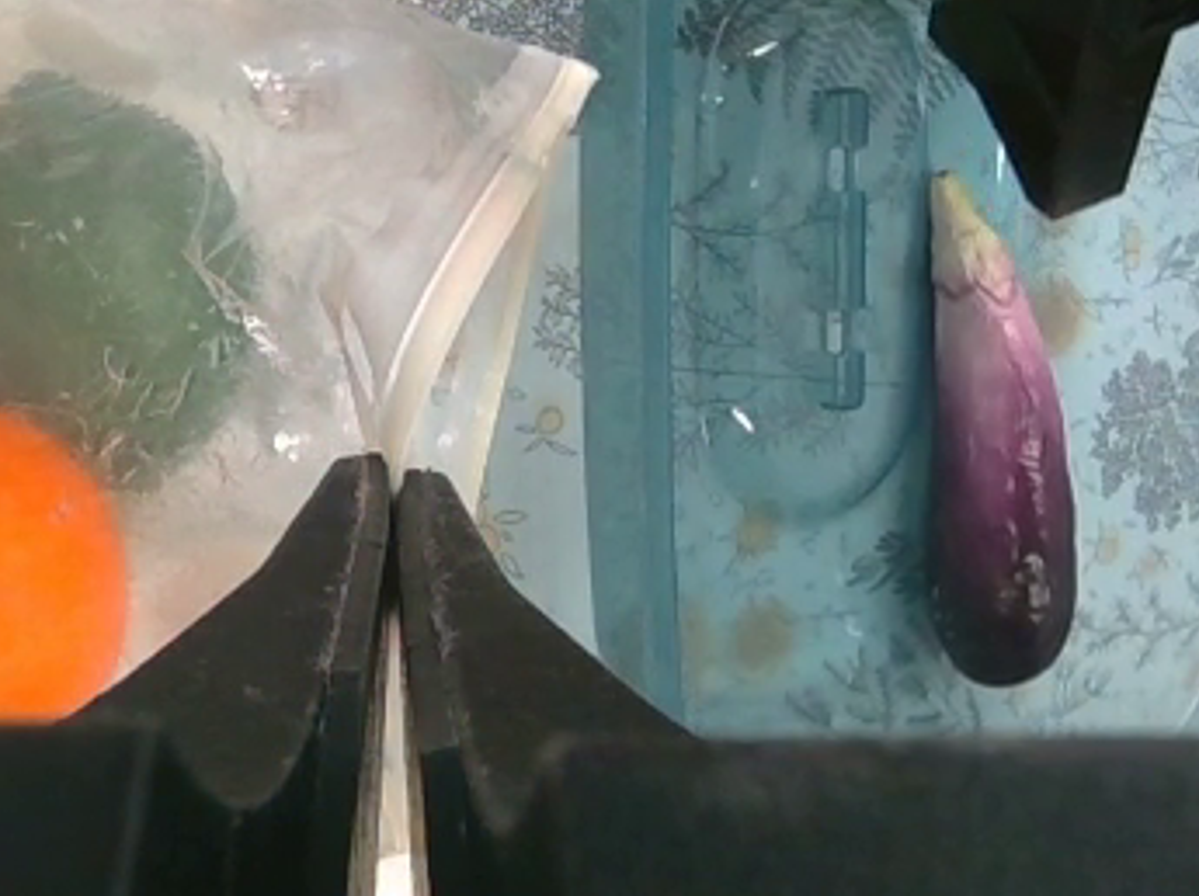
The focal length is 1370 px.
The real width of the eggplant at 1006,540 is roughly 40 millimeters.
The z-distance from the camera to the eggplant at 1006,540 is 444 millimeters.
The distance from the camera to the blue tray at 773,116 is 433 millimeters.
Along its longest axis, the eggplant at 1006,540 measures 147 millimeters.
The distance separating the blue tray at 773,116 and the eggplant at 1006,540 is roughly 159 millimeters.
